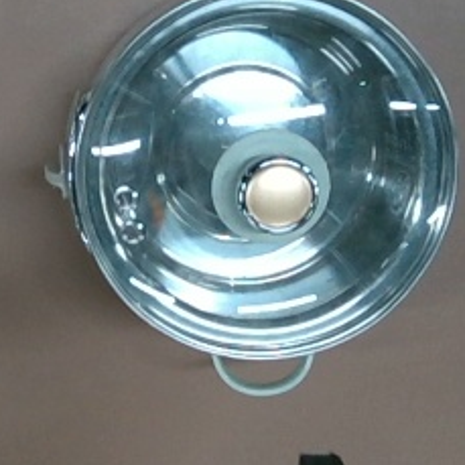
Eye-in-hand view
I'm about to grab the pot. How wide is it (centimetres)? 24.6 centimetres.
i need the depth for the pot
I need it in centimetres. 45.4 centimetres.
